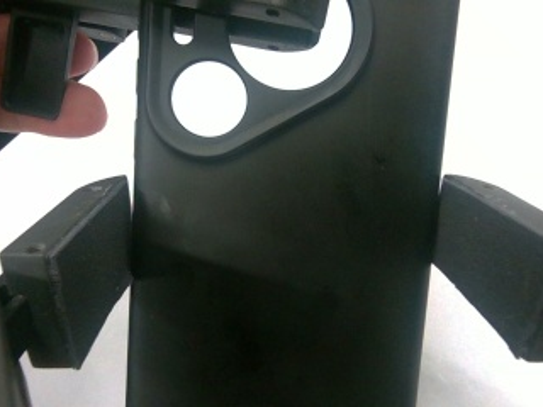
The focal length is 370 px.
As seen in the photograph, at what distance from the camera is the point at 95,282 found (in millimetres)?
67

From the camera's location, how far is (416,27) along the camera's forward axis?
8.1 centimetres

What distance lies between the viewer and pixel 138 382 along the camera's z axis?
0.079 metres

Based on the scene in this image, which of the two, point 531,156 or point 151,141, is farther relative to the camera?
point 531,156

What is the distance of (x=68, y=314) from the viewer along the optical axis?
59mm

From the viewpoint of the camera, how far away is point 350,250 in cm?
8.1

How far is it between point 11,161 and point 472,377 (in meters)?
0.401

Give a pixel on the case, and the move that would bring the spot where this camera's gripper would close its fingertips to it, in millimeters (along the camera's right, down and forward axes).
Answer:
[289,255], offset (-1, 3, -32)

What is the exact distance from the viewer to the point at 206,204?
0.259 feet

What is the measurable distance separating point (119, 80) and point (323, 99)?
1.128 ft

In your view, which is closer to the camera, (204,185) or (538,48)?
(204,185)

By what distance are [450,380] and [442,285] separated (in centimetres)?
3.7

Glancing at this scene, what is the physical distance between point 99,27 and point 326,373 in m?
0.117

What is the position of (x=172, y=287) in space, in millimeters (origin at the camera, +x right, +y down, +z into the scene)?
(-22, 18, 79)

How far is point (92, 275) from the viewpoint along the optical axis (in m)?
0.065

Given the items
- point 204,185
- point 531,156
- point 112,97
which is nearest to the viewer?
point 204,185

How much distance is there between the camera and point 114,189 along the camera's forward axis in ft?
0.244

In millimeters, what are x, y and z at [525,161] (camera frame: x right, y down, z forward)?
(119, -19, 176)
